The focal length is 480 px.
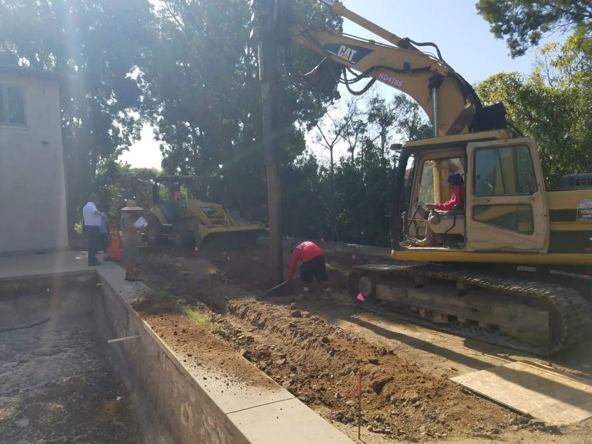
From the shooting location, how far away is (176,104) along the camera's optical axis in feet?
74.1

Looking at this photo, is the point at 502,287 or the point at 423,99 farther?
the point at 423,99

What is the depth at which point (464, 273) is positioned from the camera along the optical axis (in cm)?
647

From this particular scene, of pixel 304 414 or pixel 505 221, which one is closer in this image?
pixel 304 414

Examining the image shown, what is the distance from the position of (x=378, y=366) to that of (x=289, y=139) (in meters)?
16.7

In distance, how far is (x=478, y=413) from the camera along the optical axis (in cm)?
376

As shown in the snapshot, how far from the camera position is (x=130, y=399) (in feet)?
21.6

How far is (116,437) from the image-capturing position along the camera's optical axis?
5.71m

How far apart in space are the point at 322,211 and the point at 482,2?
9.90 meters

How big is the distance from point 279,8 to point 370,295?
17.4 ft

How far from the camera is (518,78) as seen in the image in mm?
14438

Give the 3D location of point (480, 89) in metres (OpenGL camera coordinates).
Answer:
(6.05, 4.35, -15.62)

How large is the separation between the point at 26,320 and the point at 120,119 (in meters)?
18.0

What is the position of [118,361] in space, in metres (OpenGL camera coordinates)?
(-2.86, -2.25, -7.67)

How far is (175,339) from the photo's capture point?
547 cm

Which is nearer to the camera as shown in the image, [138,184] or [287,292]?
[287,292]

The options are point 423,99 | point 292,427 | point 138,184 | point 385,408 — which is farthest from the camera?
point 138,184

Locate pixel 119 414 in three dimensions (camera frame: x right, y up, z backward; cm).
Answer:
(-232, -252, -623)

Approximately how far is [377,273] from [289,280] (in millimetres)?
1617

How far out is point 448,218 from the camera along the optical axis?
21.1 ft

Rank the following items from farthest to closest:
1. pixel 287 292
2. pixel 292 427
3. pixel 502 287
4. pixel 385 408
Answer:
1. pixel 287 292
2. pixel 502 287
3. pixel 385 408
4. pixel 292 427

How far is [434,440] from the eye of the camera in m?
3.37

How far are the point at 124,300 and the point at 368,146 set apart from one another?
15.0 meters
